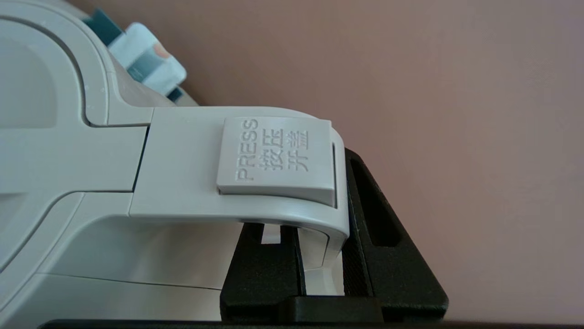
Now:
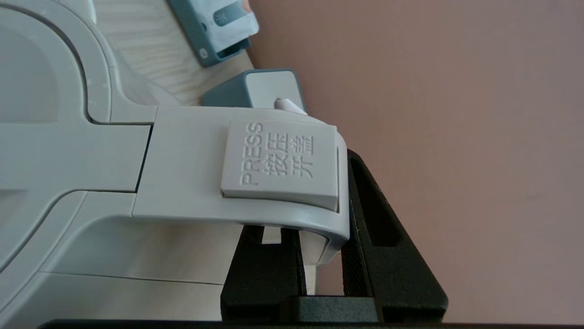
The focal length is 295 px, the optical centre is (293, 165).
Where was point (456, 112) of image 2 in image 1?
[456, 103]
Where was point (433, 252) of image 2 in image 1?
[469, 255]
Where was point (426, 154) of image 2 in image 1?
[432, 157]
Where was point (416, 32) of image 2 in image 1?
[378, 21]
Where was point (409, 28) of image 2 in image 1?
[367, 18]
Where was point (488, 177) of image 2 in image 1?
[516, 166]
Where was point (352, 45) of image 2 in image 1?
[305, 57]
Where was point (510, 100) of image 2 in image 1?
[522, 73]
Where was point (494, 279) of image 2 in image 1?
[551, 271]
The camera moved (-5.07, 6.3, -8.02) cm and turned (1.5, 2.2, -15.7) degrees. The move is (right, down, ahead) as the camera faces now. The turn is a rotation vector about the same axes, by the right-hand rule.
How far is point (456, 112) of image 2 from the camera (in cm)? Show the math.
In image 1: (456, 103)
Lens distortion: small
Without the rotation = (456, 103) rotated by (-1.5, -2.2, 15.7) degrees = (450, 156)
Disparity in y = 156 - 112 = 44 px
Pixels from centre = 156 - 165 = -9 px
Depth = (focal length * move down - pixels from centre * move ahead) / disparity = (295 * 6.3 - (-9) * (-8.02)) / 44 = (1858.5 - 72.18) / 44 = 1786.32 / 44 = 40.6 cm
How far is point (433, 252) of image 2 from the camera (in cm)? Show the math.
In image 1: (469, 255)
Lens distortion: small
Without the rotation = (469, 255) rotated by (-1.5, -2.2, 15.7) degrees = (424, 304)
Disparity in y = 304 - 252 = 52 px
Pixels from centre = 304 - 165 = 139 px
Depth = (focal length * move down - pixels from centre * move ahead) / disparity = (295 * 6.3 - 139 * (-8.02)) / 52 = (1858.5 - (-1114.78)) / 52 = 2973.28 / 52 = 57.2 cm
